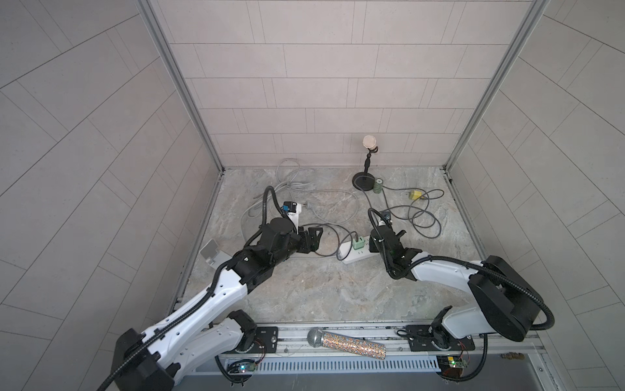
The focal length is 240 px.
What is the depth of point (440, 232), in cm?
97.7
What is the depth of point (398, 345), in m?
0.730
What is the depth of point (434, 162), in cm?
124.2
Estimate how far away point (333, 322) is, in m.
0.786
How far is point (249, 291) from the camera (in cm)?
52.5
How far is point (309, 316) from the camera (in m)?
0.785
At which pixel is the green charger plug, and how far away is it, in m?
(360, 243), 0.873 m
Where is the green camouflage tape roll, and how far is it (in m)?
(378, 185), 1.070 m
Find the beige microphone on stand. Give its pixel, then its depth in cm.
(363, 181), 114.0 cm
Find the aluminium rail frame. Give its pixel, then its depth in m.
(379, 347), 0.698 m
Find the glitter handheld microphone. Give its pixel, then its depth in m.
(316, 337), 0.703 m
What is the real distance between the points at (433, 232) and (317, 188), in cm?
53.5
